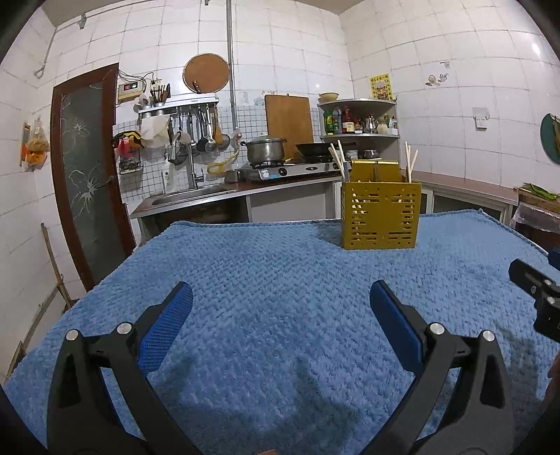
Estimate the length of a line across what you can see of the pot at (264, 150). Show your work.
True span ≈ 16.8 cm
Opposite edges: (262, 135), (265, 162)
Span in pixels = √((265 − 262)² + (162 − 135)²) = 27 px
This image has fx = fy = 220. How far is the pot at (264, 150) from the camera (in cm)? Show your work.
Depth = focal length × true span ÷ span in pixels = 220 × 16.8 ÷ 27 = 136.9 cm
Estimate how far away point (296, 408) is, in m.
0.126
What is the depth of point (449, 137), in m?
1.196
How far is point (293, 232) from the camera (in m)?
0.498
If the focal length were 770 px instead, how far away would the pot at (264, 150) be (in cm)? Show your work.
Depth = focal length × true span ÷ span in pixels = 770 × 16.8 ÷ 27 = 479.1 cm
